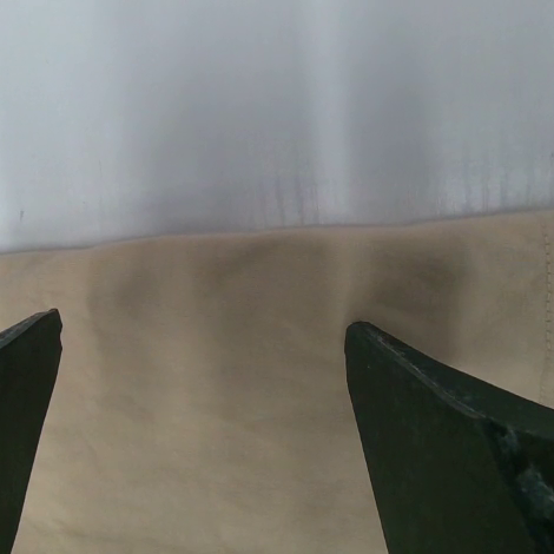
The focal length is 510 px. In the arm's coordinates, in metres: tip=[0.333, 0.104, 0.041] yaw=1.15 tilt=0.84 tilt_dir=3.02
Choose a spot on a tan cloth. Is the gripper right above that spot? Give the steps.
Tan cloth: at (202, 456)
Going straight down, the gripper lands at: (226, 315)
Gap right in the picture ~ -0.009 m
Gap up in the picture ~ -0.053 m
Picture right, in the arm's axes = (cos(yaw), sin(yaw)) = (cos(1.15), sin(1.15)) = (0.408, 0.913)
Picture up, in the arm's axes = (-sin(yaw), cos(yaw)) = (-0.913, 0.408)
Move = gap right * picture right + gap up * picture up = -0.009 * (0.408, 0.913) + (-0.053) * (-0.913, 0.408) = (0.045, -0.030) m
Goal = tip + move = (0.333, 0.104) + (0.045, -0.030) = (0.378, 0.074) m
Length of the move = sqrt(0.045**2 + (-0.030)**2) = 0.054 m
Lined up (within 0.02 m)? 0.054 >= 0.02, so no
